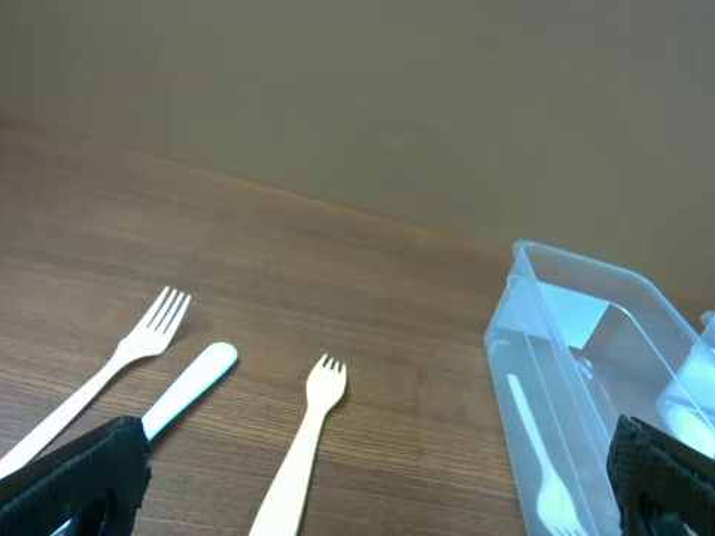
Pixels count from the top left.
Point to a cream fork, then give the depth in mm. column 306, row 432, 305 mm
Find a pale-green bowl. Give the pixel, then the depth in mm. No pale-green bowl in view.
